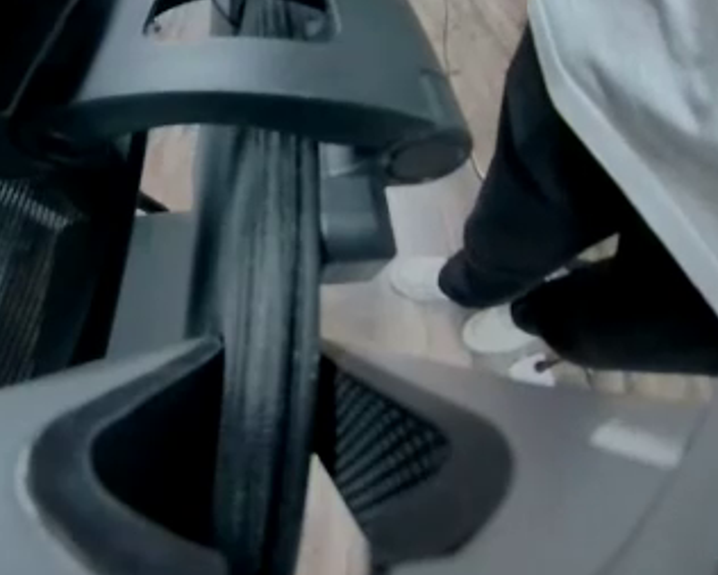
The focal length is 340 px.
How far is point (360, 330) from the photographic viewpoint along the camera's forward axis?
1035mm

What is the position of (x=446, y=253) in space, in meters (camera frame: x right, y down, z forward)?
(0.254, -0.092, 1.043)

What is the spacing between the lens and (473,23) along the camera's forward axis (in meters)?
1.208

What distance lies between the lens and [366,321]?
3.411 ft

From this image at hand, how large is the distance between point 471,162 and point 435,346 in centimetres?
57.4

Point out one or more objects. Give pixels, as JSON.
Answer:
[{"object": "grey bracket", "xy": [260, 62]}]

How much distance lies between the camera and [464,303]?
2.930 ft

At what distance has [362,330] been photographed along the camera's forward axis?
103.6cm

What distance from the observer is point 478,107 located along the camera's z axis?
112.6cm

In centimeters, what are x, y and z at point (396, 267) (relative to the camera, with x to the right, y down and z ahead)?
(10.7, -5.7, 102.6)

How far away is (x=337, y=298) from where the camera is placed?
1.064 metres

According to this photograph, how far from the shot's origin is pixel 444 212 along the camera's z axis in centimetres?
107.3
